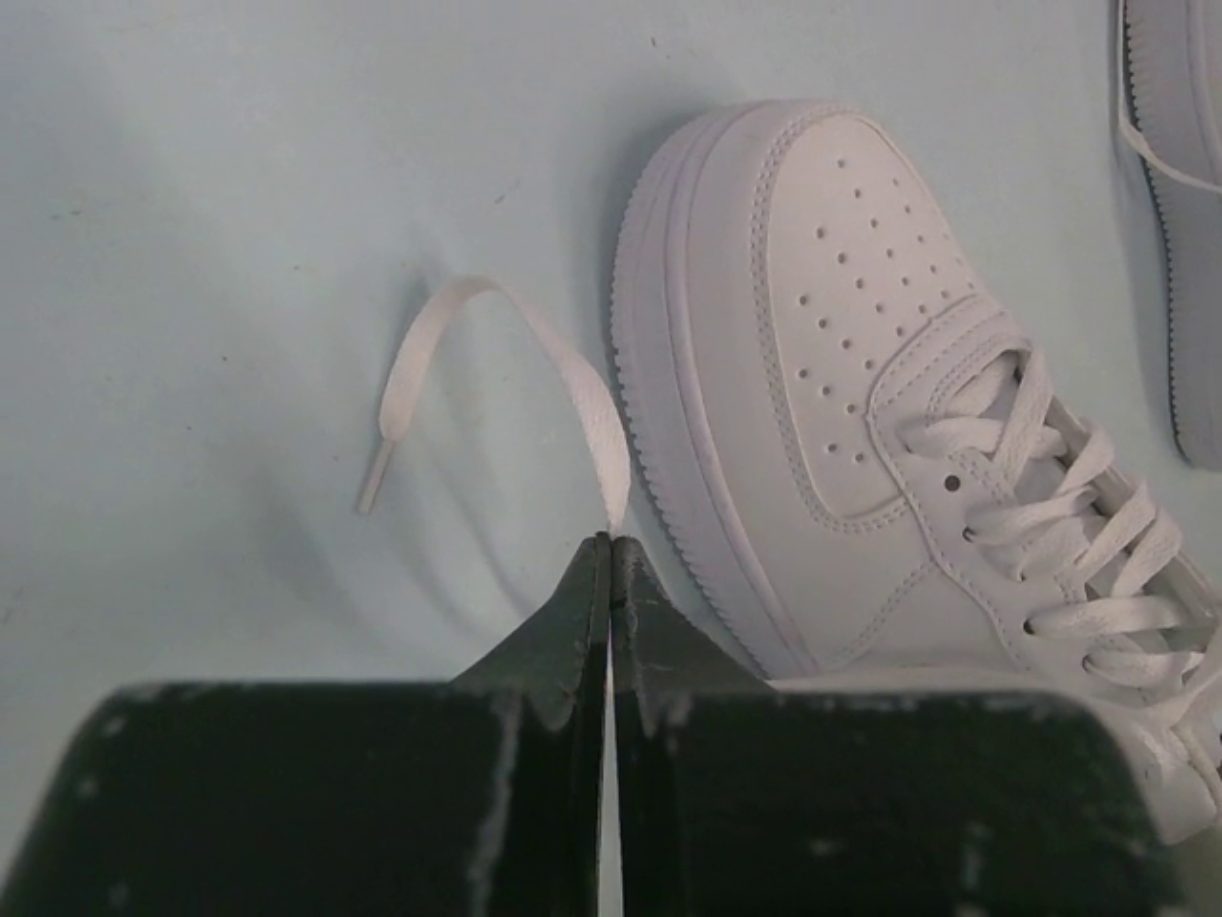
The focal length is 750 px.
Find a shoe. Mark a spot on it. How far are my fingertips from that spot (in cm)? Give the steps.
Where the fingertips would meet: pixel (608, 553), depth ≈ 14.9 cm
Shoe: pixel (888, 507), depth ≈ 18.3 cm
Forward = object depth - fingertip depth = 18.3 - 14.9 = 3.4 cm
Right of the fingertips ≈ 6.8 cm
Down from the fingertips ≈ -0.7 cm
Distance = √(forward² + right² + down²) = √(3.4² + 6.8² + (-0.7)²) = 7.6 cm
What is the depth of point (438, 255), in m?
0.18
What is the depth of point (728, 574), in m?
0.21
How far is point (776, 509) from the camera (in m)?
0.19
